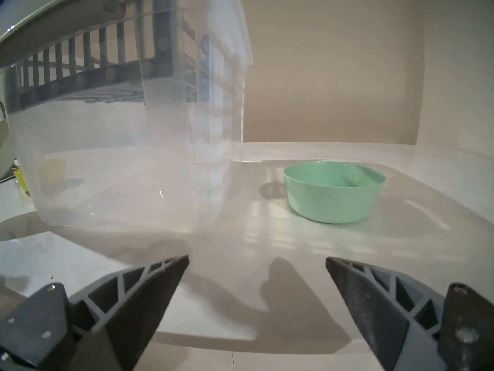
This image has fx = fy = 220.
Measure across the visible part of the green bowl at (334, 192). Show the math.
Actual span ≈ 10.0 cm
Opposite edges: (286, 192), (380, 192)
Span in the image = 380 - 286 = 94 px
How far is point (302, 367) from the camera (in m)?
0.101
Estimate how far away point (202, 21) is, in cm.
14.8
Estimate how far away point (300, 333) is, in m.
0.116
